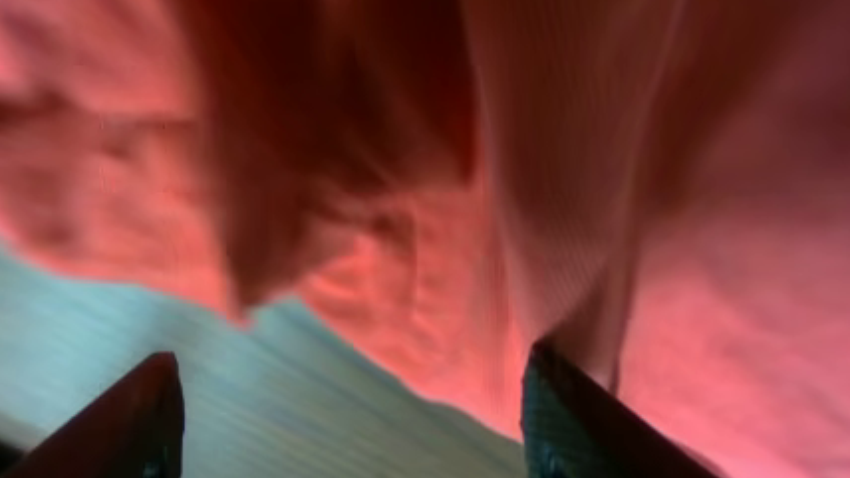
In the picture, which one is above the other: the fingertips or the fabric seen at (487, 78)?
the fabric seen at (487, 78)

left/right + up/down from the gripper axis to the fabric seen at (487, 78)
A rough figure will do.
right: 0.02 m, up: 0.04 m

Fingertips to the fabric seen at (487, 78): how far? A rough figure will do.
0.06 m

